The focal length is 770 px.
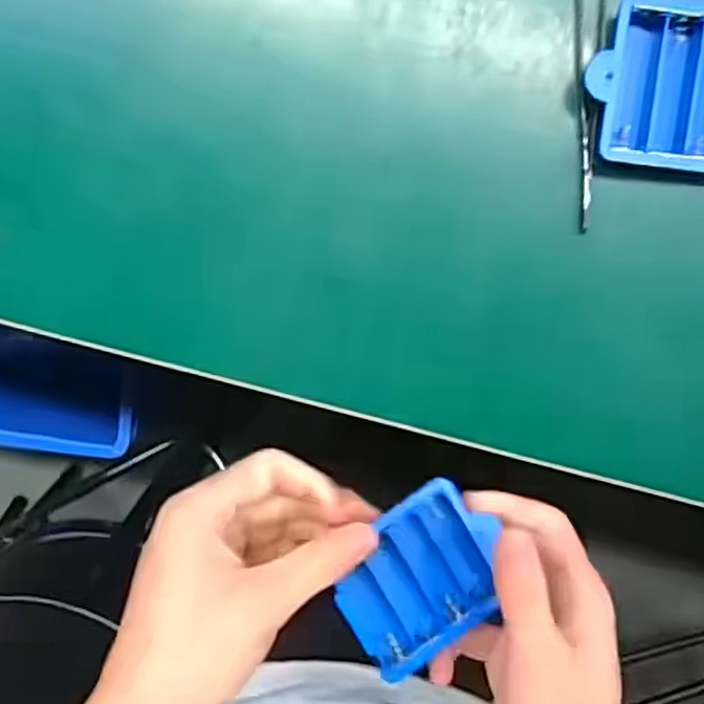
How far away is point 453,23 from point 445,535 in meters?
0.22

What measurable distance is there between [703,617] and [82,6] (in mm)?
1134

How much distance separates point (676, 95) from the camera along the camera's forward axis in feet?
0.99

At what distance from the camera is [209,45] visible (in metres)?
0.32

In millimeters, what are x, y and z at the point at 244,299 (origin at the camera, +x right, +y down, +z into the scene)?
(-46, -24, 342)

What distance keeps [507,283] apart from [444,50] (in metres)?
0.10

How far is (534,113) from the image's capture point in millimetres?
318

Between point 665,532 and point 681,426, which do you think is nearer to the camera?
point 681,426

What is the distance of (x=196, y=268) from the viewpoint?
1.109 feet

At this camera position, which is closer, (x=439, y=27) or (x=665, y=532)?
(x=439, y=27)

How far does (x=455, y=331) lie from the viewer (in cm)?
34.3

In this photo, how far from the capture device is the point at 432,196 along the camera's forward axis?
1.087 ft

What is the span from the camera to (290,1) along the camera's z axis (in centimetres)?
31.8

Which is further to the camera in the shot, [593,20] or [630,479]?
[630,479]

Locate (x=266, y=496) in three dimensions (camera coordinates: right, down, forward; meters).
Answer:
(-0.036, 0.063, 0.339)

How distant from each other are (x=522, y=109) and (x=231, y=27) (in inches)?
4.97

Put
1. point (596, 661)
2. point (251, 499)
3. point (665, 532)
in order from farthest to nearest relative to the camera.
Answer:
point (665, 532) > point (251, 499) > point (596, 661)

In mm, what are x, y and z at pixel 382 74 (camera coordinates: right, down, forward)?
(14, -117, 321)

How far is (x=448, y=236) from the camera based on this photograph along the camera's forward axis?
1.097 feet

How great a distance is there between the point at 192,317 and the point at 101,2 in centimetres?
13.6

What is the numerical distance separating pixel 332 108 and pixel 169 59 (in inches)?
2.79

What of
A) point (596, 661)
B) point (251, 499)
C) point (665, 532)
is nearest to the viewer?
point (596, 661)

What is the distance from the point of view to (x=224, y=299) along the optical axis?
0.34 metres
